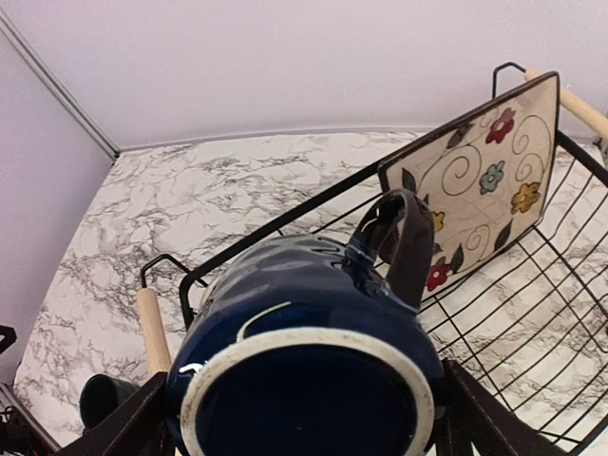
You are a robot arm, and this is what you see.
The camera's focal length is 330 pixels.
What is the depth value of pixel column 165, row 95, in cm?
Looks like 63.2 centimetres.
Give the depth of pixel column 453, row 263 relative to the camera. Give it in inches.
Estimated at 13.3 inches.
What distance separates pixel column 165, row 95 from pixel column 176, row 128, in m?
Best guess: 0.101 metres.
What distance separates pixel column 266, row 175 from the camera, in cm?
About 57.6 centimetres from the camera.
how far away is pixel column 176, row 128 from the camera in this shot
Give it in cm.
I'd say 71.9 centimetres.
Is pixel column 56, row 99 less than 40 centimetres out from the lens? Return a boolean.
False
